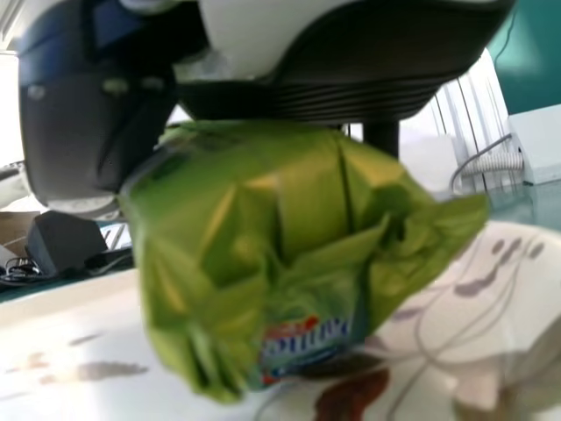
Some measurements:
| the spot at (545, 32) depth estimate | 14.6 inches. |
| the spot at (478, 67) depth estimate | 17.3 inches. |
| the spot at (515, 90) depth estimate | 16.3 inches. |
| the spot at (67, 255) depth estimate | 18.7 inches. |
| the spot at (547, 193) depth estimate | 11.8 inches. |
